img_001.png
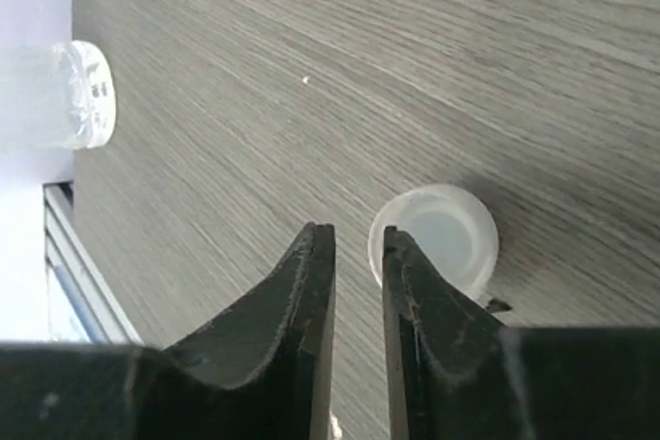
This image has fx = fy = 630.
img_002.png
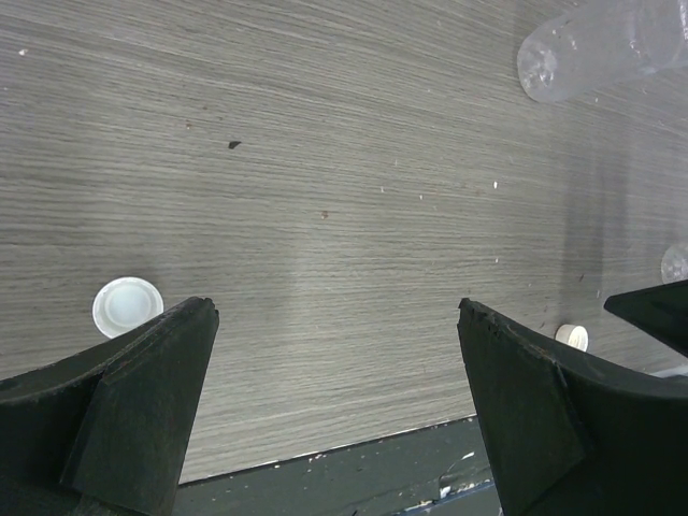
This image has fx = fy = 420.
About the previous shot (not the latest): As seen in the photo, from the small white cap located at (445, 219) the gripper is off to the left.
